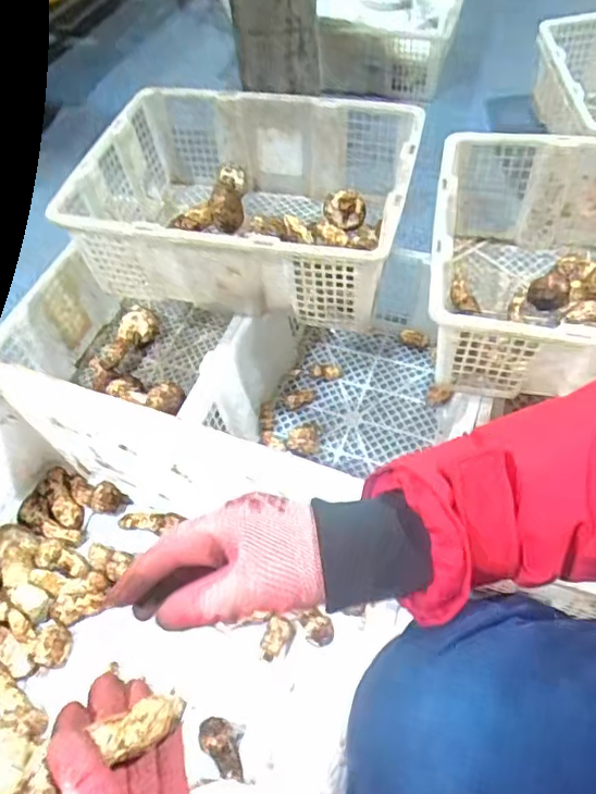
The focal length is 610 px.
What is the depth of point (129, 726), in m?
0.31
